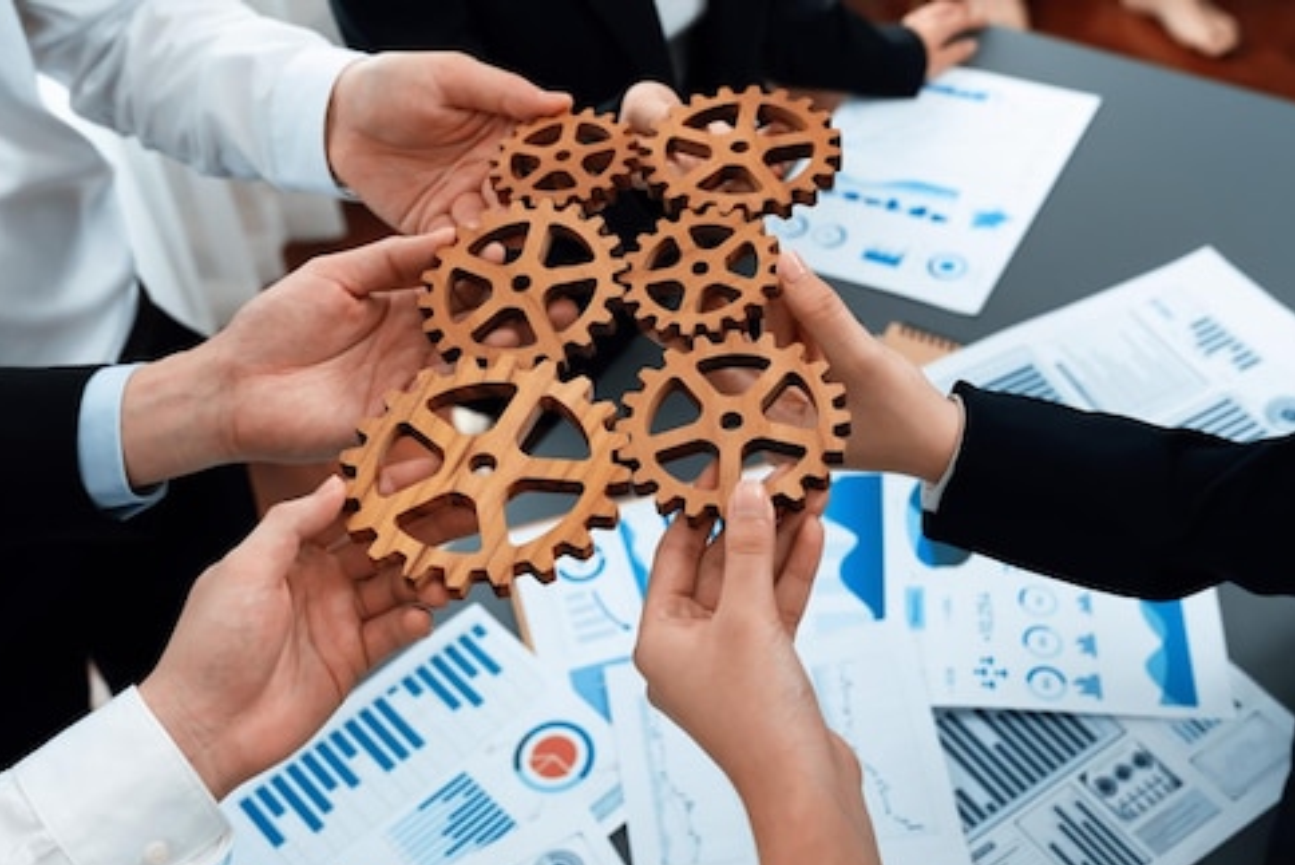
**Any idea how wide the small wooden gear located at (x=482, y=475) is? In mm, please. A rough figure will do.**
125 millimetres

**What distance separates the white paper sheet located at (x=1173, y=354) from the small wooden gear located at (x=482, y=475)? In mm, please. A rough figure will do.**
452 millimetres

